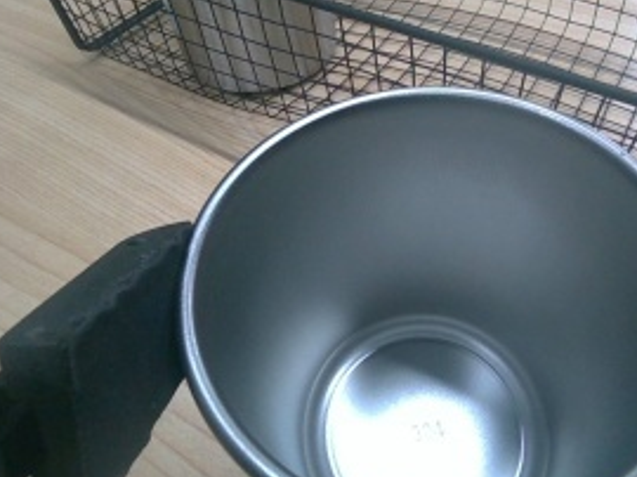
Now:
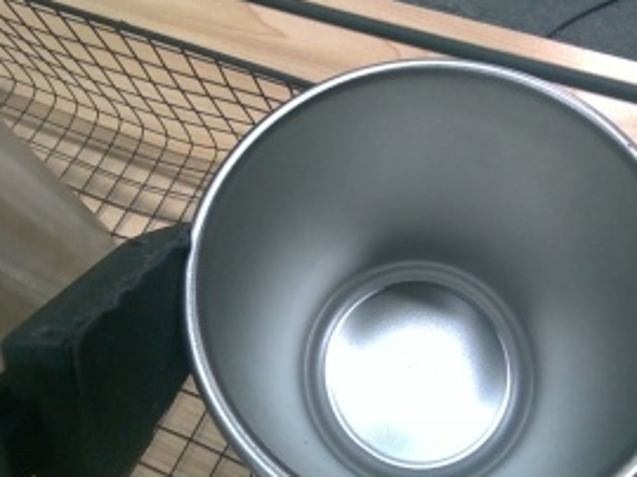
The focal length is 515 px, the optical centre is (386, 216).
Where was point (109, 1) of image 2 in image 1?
out of view
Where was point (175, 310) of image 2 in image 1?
on the gripper
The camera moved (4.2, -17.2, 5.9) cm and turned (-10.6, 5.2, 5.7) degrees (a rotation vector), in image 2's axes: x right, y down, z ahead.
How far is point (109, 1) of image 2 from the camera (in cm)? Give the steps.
Same point in image 1: out of view, so can't triangulate
Depth ≈ 29.2 cm
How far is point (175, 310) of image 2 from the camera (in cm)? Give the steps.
Same point in image 1: it moves with the camera, so can't triangulate
Depth ≈ 7.9 cm
